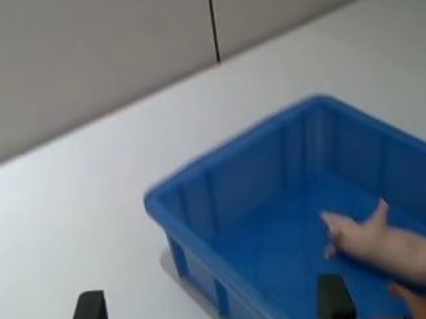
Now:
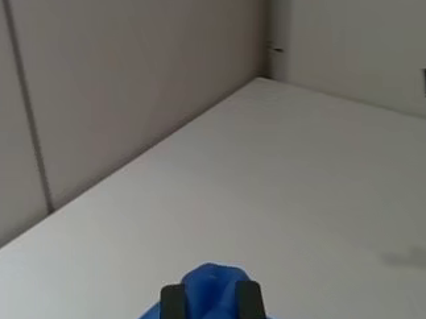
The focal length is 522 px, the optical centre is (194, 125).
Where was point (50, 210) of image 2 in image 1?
[218, 59]
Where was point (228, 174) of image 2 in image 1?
[384, 43]
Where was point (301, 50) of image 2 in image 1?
out of view
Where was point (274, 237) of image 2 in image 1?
[417, 93]
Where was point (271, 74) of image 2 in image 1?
out of view
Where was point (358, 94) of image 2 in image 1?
out of view
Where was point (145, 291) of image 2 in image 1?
hidden
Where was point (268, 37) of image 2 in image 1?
out of view
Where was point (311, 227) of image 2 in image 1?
out of view
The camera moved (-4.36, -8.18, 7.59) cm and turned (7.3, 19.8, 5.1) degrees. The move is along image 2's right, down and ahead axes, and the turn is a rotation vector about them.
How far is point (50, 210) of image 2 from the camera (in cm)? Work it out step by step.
Same point in image 1: (218, 59)
Lens distortion: small
Corrected for the turn = (218, 59) rotated by (-7.3, -19.8, -5.1) degrees = (30, 131)
Parallax in y = 131 - 210 = -79 px
Pixels from centre = 131 - 125 = 6 px
Depth = (focal length * move down - pixels from centre * move ahead) / parallax = (522 * (-8.18) - 6 * 7.59) / (-79) = (-4269.96 - 45.54) / (-79) = -4315.5 / (-79) = 54.6 cm
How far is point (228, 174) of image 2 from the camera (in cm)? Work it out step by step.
Same point in image 1: (384, 43)
Lens distortion: small
Corrected for the turn = (384, 43) rotated by (-7.3, -19.8, -5.1) degrees = (190, 106)
Parallax in y = 106 - 174 = -68 px
Pixels from centre = 106 - 125 = -19 px
Depth = (focal length * move down - pixels from centre * move ahead) / parallax = (522 * (-8.18) - (-19) * 7.59) / (-68) = (-4269.96 - (-144.21)) / (-68) = -4125.75 / (-68) = 60.7 cm
